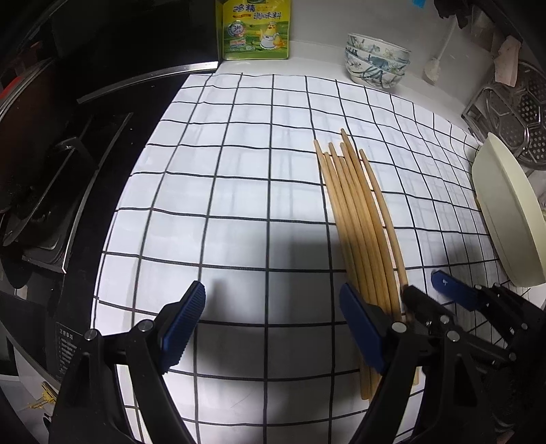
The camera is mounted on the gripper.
Depth estimate for the white black-checked cloth located at (238, 191), please. (Unit: mm)
Answer:
171 mm.
Depth estimate for the point at (367, 255), please. (Unit: mm)
Answer:
155 mm.
Depth estimate for the point at (249, 307), please. (Unit: mm)
Answer:
135 mm.
Depth estimate for the point at (396, 200), please. (Unit: mm)
Answer:
184 mm.
Depth estimate for the point at (315, 180), please. (Unit: mm)
Answer:
184 mm.
Depth estimate for the point at (125, 128), please. (Unit: mm)
Answer:
209 mm.
Along the viewing direction, how far away is the point at (363, 155), in mm?
Answer:
203 mm.
